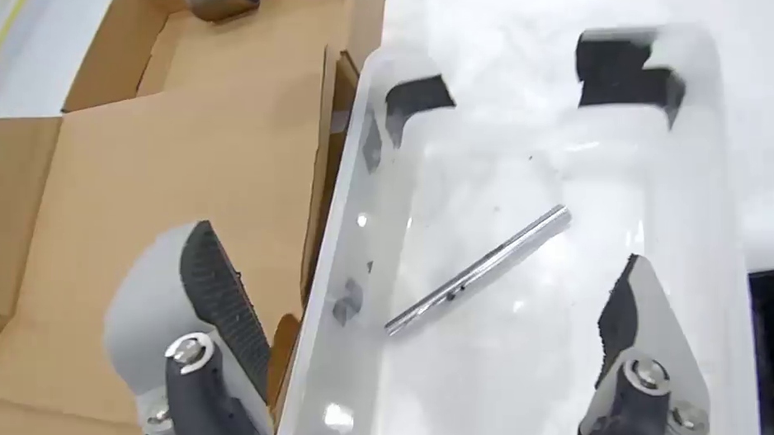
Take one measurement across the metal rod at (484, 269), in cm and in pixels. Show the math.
Real span ≈ 15.5 cm
Edges: (390, 335), (568, 211)
Span in the image = √((568 − 390)² + (335 − 211)²) = 217 px
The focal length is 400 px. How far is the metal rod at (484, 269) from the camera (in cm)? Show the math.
Depth = focal length × real span ÷ span in the image = 400 × 15.5 ÷ 217 = 28.6 cm
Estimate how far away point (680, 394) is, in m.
0.081
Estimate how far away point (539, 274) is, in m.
0.273
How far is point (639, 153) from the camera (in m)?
0.286
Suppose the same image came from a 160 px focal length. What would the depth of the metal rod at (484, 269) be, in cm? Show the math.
Depth = focal length × real span ÷ span in the image = 160 × 15.5 ÷ 217 = 11.4 cm
